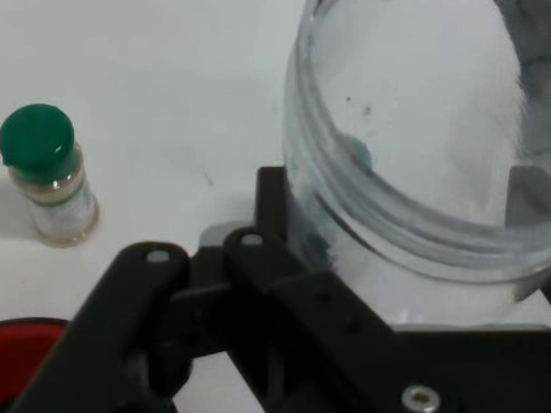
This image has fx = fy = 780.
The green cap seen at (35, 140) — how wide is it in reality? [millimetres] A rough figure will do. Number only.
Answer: 34
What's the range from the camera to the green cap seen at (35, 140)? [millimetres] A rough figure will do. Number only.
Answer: 390
